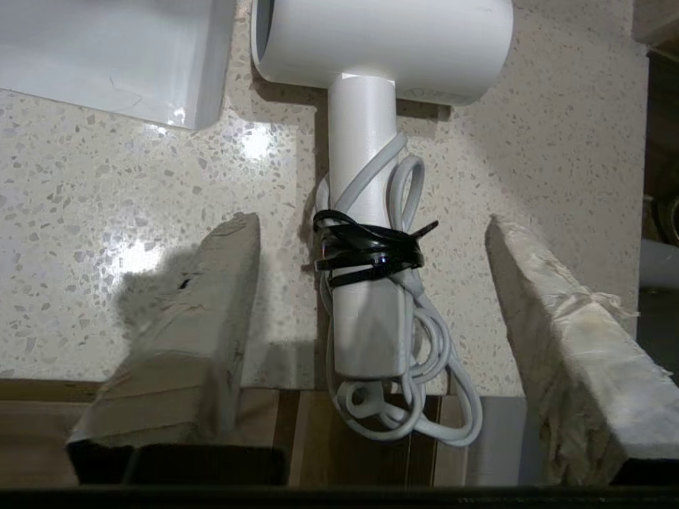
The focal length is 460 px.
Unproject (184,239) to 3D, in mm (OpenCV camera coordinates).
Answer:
(-80, -8, 235)

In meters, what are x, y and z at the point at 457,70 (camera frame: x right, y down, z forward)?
(0.059, -0.093, 0.229)

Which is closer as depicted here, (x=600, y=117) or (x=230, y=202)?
(x=230, y=202)

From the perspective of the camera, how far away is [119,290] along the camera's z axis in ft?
0.727

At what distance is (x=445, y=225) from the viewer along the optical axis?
0.936 ft

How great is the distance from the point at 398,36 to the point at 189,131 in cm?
11.6

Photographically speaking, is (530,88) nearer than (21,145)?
No

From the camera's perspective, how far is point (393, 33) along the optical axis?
211 millimetres

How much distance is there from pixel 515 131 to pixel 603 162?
0.275 feet

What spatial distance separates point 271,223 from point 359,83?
3.39 inches

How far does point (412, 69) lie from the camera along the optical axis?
0.743 ft

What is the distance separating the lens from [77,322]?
0.702ft

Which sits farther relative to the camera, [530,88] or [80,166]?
[530,88]

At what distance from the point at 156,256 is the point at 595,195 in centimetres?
30.4

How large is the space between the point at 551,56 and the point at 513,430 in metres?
0.465

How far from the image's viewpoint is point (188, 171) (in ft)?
0.783

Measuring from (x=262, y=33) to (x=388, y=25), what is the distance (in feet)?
0.231

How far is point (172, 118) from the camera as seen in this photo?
0.239m

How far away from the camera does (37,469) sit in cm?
67.6

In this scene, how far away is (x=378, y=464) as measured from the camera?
70.4cm

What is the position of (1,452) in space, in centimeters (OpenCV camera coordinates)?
(-49.8, 29.2, 66.1)
